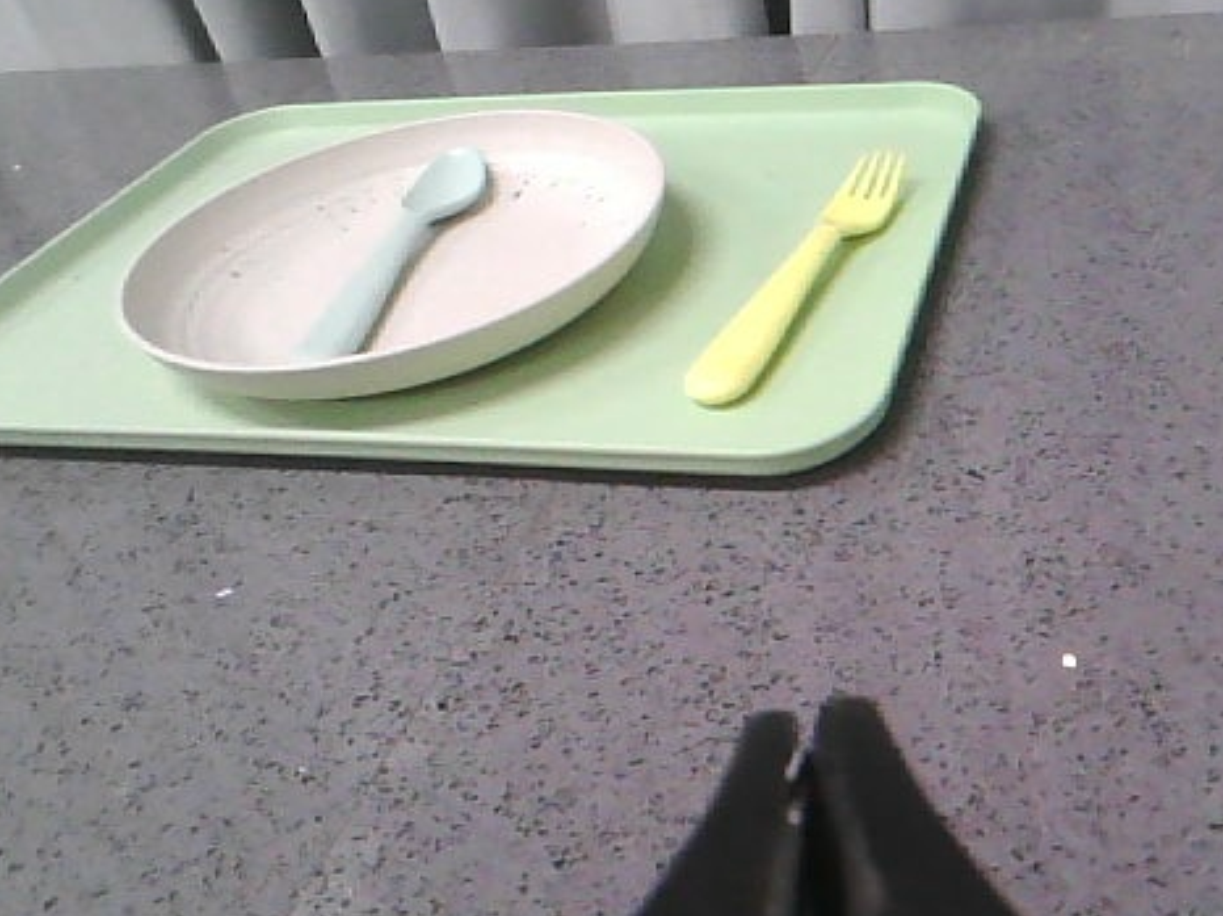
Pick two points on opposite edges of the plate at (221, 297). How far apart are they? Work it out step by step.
True span ≈ 18.8 cm
Edges: (127, 330), (663, 188)
Span in the image = √((663 - 127)² + (330 - 188)²) = 554 px
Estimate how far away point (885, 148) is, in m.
0.53
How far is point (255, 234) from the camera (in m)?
0.52
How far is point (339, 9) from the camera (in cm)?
75.3
